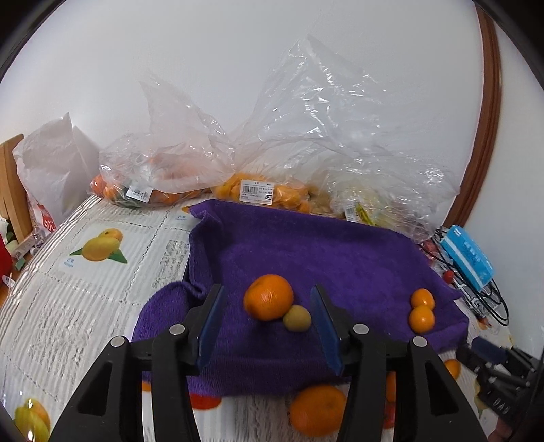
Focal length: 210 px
> Suppose the purple towel seen at 371,270 and a cup placed at the exact middle of the image trade positions. Which way does the purple towel seen at 371,270 travel, right or left?
Left
> A tool is carried from the large orange seen at 269,298 straight over to the yellowish fruit seen at 97,249. Does it head right or left in the picture?
Left
> Suppose someone rolled the large orange seen at 269,298 directly at the yellowish fruit seen at 97,249. Would it head toward the left or right of the photo?
Left
